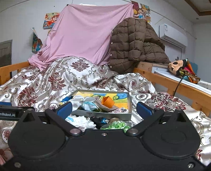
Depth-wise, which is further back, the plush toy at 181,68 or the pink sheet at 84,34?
The pink sheet.

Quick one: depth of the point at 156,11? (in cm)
Approximately 131.5 cm.

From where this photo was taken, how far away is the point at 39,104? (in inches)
Approximately 14.9 in.

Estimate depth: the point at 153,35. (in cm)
Approximately 81.1 cm.

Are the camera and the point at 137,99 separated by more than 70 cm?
No.

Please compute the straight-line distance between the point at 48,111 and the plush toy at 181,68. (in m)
Approximately 0.812 m.

